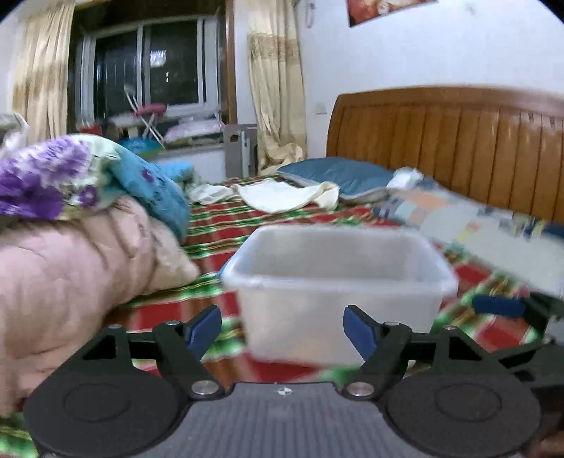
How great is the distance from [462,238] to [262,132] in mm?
1648

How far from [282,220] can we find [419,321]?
63.4 centimetres

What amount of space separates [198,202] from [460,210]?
102.8 cm

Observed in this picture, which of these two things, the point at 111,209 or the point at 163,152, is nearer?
the point at 111,209

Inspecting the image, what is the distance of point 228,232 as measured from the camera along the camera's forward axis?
2.507 feet

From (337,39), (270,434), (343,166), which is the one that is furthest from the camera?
(337,39)

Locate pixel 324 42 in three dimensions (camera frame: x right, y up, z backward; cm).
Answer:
(30.8, 156.1, -149.2)

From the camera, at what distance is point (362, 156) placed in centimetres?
136.4

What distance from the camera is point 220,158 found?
2.026 meters

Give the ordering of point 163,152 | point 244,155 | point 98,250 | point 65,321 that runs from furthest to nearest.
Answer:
point 244,155 → point 163,152 → point 98,250 → point 65,321

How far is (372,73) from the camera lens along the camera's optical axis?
1.218m

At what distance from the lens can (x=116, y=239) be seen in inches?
15.66

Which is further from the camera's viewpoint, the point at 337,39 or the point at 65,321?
the point at 337,39

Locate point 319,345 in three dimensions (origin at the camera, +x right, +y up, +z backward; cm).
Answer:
(4.6, -11.8, -31.4)

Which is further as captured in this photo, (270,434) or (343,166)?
(343,166)

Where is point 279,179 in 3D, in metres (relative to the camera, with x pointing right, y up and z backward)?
(-0.021, 0.397, -1.414)

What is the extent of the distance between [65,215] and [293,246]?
0.390 metres

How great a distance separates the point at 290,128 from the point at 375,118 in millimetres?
927

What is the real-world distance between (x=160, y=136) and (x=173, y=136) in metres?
0.259

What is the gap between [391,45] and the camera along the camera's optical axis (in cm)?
101.7

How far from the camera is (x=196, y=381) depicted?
63 millimetres

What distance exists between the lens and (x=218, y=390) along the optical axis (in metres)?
0.060

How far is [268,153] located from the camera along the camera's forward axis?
6.003ft
